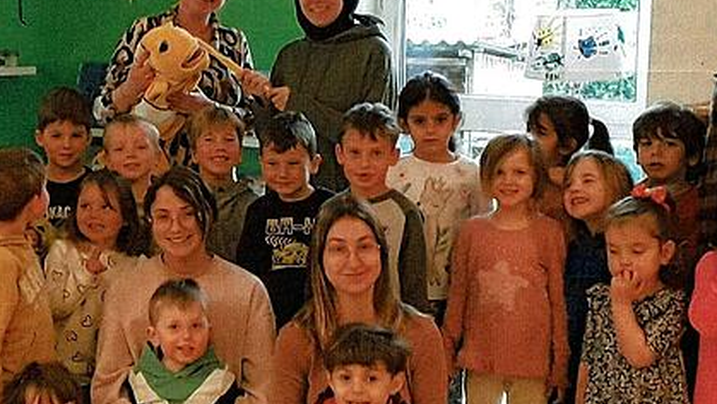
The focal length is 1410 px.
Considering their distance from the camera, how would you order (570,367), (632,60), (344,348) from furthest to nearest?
(632,60)
(570,367)
(344,348)

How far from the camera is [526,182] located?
336 cm

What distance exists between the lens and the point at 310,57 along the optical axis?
3.96 metres

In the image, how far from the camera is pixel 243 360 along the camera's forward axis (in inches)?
128

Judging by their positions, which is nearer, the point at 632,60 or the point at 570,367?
the point at 570,367

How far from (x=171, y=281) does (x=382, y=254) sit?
54 cm

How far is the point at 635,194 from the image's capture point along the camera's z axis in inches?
130

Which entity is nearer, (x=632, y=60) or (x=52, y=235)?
(x=52, y=235)

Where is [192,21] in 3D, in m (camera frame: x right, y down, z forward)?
(-0.48, -0.52, 4.05)

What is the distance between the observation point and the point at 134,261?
3.38 m

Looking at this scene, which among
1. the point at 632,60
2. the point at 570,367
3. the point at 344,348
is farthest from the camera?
the point at 632,60

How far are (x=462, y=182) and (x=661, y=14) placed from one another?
1.45 meters

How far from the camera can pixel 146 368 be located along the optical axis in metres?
3.14

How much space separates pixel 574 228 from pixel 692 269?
33 cm

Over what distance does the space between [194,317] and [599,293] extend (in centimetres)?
92

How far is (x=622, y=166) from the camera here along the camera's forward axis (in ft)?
11.1

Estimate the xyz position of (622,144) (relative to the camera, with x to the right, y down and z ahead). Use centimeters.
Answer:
(96, -21, 523)

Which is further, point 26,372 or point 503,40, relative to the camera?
point 503,40

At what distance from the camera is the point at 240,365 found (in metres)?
3.25

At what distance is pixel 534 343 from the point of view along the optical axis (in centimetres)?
336

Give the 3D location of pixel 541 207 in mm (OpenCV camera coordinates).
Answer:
(453, 15, 3526)

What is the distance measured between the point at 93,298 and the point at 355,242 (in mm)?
905

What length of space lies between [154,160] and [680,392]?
1454 mm
